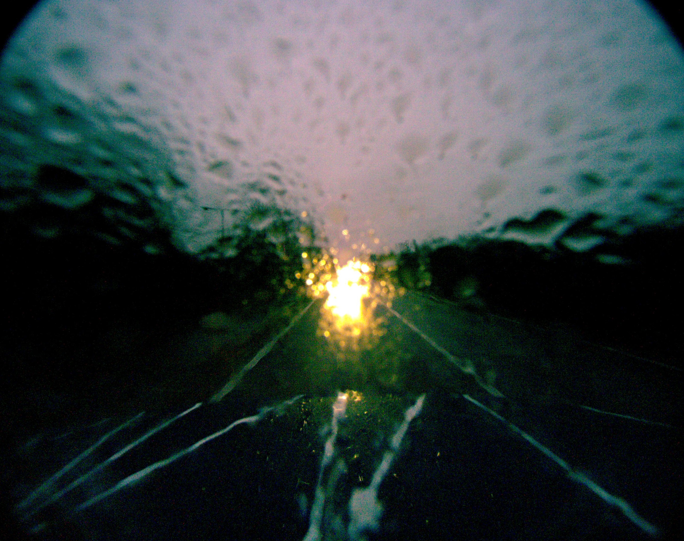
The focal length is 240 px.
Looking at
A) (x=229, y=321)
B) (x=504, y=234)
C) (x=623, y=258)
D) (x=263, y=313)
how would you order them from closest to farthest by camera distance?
(x=229, y=321) → (x=263, y=313) → (x=623, y=258) → (x=504, y=234)

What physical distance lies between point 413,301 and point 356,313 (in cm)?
466

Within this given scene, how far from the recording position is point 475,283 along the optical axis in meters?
18.0

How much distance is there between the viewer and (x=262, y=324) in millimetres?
8703

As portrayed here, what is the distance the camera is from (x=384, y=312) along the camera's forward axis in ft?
30.8

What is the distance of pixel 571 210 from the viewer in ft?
66.7

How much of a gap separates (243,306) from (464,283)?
16190mm

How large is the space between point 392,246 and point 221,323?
8560 mm

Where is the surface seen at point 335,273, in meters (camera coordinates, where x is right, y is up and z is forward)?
(-2.10, -0.02, 65.21)

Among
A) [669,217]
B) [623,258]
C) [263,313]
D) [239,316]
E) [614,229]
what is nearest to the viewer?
[239,316]

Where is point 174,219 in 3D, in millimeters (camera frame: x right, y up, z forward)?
(-12483, 3978, 17800)

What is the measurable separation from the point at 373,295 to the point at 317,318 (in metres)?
7.12

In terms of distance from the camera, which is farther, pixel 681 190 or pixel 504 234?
pixel 504 234

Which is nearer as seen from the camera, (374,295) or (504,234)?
(374,295)

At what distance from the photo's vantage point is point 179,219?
18.2 metres

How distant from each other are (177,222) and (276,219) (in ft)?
154

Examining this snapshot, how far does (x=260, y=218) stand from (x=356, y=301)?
51143mm

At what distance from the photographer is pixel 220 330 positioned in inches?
316

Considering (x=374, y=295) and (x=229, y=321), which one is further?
(x=374, y=295)

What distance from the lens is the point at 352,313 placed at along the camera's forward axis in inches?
373

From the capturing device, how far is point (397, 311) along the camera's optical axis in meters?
9.47

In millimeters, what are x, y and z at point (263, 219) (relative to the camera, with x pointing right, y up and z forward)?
(-19256, 12903, 57953)

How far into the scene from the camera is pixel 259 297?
55.1ft
